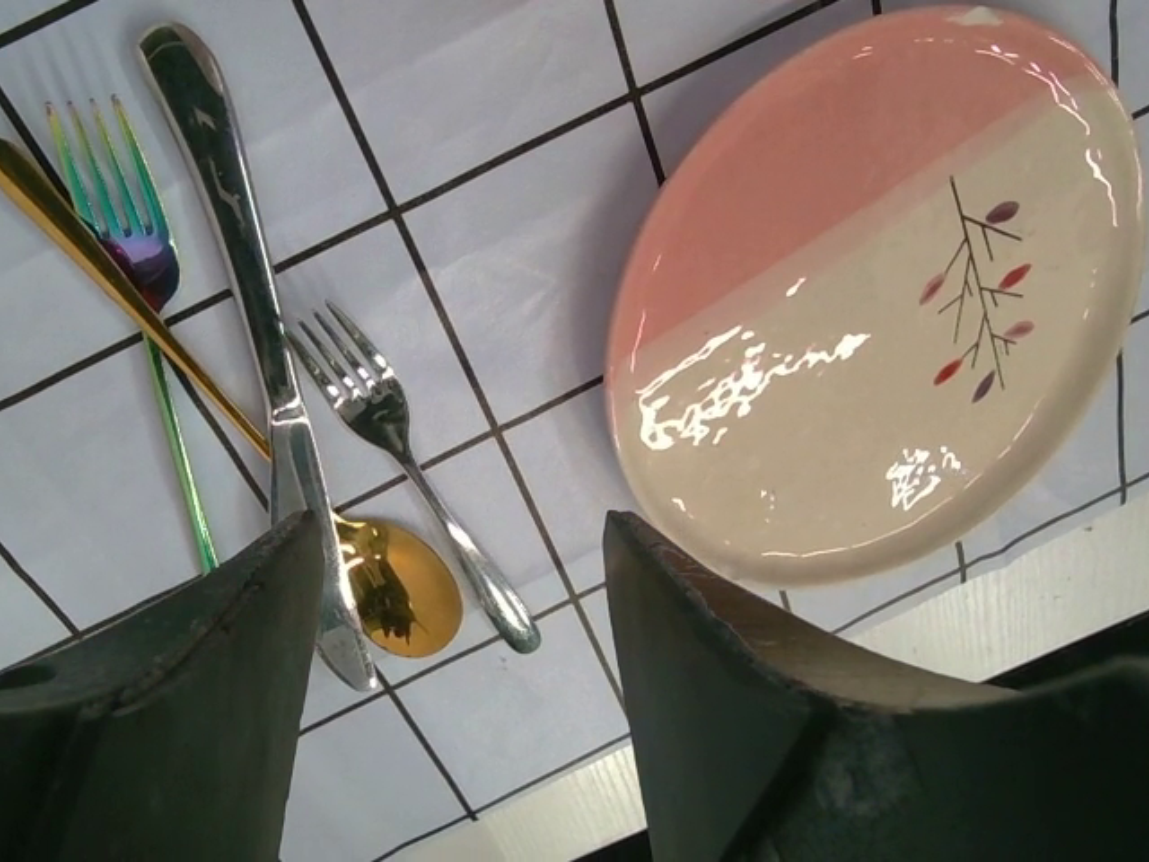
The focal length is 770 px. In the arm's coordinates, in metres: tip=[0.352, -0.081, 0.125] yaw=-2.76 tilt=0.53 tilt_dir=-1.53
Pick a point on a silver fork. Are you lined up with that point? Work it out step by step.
Silver fork: at (397, 433)
Where the gripper would land: (399, 362)
Error right in the image ~ -0.001 m
Error up in the image ~ -0.024 m
Image right, in the arm's axes = (cos(yaw), sin(yaw)) = (cos(-2.76), sin(-2.76)) = (-0.928, -0.372)
Image up, in the arm's axes = (-sin(yaw), cos(yaw)) = (0.372, -0.928)
Move = error right * image right + error up * image up = -0.001 * (-0.928, -0.372) + (-0.024) * (0.372, -0.928) = (-0.008, 0.023) m
New position = tip + move = (0.352, -0.081) + (-0.008, 0.023) = (0.344, -0.058) m
Length of the move = sqrt((-0.008)**2 + 0.023**2) = 0.024 m
Lined up (within 0.02 m)? 0.024 >= 0.02, so no
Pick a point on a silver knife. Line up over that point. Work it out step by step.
Silver knife: at (246, 306)
Where the gripper would land: (399, 362)
Error right in the image ~ -0.045 m
Error up in the image ~ 0.021 m
Image right, in the arm's axes = (cos(yaw), sin(yaw)) = (cos(-2.76), sin(-2.76)) = (-0.928, -0.372)
Image up, in the arm's axes = (-sin(yaw), cos(yaw)) = (0.372, -0.928)
Move = error right * image right + error up * image up = -0.045 * (-0.928, -0.372) + 0.021 * (0.372, -0.928) = (0.050, -0.003) m
New position = tip + move = (0.352, -0.081) + (0.050, -0.003) = (0.402, -0.084) m
Length of the move = sqrt(0.050**2 + (-0.003)**2) = 0.050 m
Lined up before the move (within 0.02 m)? 0.050 >= 0.02, so no
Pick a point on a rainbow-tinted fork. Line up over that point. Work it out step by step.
Rainbow-tinted fork: at (137, 252)
Where the gripper would land: (399, 362)
Error right in the image ~ -0.075 m
Error up in the image ~ 0.039 m
Image right, in the arm's axes = (cos(yaw), sin(yaw)) = (cos(-2.76), sin(-2.76)) = (-0.928, -0.372)
Image up, in the arm's axes = (-sin(yaw), cos(yaw)) = (0.372, -0.928)
Move = error right * image right + error up * image up = -0.075 * (-0.928, -0.372) + 0.039 * (0.372, -0.928) = (0.084, -0.008) m
New position = tip + move = (0.352, -0.081) + (0.084, -0.008) = (0.436, -0.089) m
Length of the move = sqrt(0.084**2 + (-0.008)**2) = 0.084 m
Lined up before the move (within 0.02 m)? 0.084 >= 0.02, so no
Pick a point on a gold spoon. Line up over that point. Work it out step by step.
Gold spoon: at (397, 595)
Where the gripper would land: (399, 362)
Error right in the image ~ -0.004 m
Error up in the image ~ -0.090 m
Image right, in the arm's axes = (cos(yaw), sin(yaw)) = (cos(-2.76), sin(-2.76)) = (-0.928, -0.372)
Image up, in the arm's axes = (-sin(yaw), cos(yaw)) = (0.372, -0.928)
Move = error right * image right + error up * image up = -0.004 * (-0.928, -0.372) + (-0.090) * (0.372, -0.928) = (-0.030, 0.085) m
New position = tip + move = (0.352, -0.081) + (-0.030, 0.085) = (0.322, 0.004) m
Length of the move = sqrt((-0.030)**2 + 0.085**2) = 0.090 m
Lined up before the move (within 0.02 m)? 0.090 >= 0.02, so no
